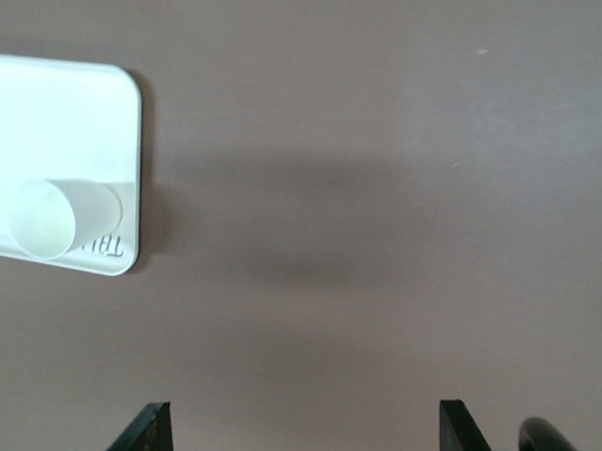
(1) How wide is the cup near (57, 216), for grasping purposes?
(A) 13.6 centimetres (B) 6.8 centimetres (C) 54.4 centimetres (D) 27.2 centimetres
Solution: B
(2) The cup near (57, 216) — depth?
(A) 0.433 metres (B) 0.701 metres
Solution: A
